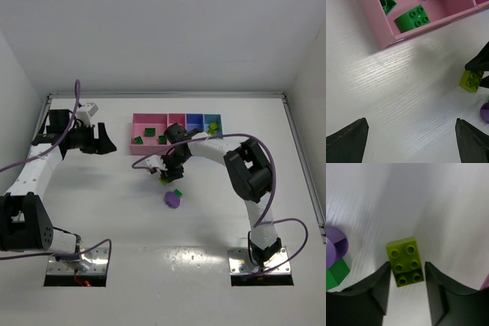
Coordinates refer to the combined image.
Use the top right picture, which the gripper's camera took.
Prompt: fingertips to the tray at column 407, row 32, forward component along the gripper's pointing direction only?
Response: about 142 mm

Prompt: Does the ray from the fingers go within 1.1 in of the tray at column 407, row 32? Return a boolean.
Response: true

